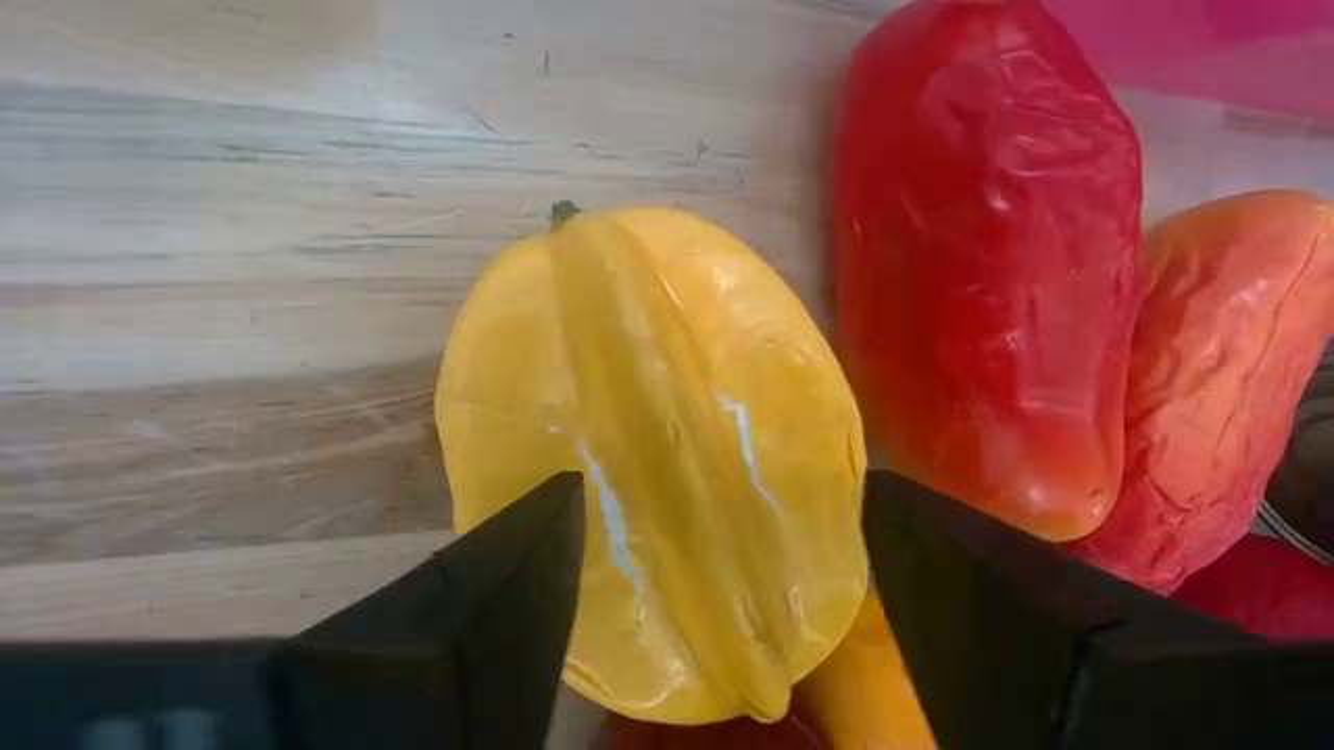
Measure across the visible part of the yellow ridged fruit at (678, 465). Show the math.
Actual size ≈ 7.3 cm
Edges: (448, 479), (867, 454)
Size in the image = √((867 − 448)² + (479 − 454)²) = 420 px
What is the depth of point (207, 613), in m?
0.14
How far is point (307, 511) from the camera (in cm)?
14.3
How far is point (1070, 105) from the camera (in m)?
0.13
